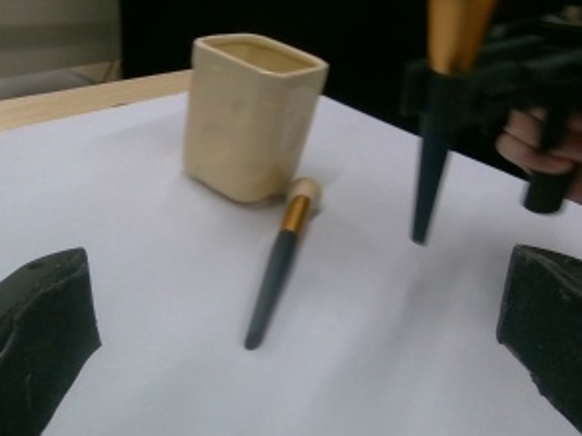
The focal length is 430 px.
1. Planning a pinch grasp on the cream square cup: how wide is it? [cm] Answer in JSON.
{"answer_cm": 9.5}
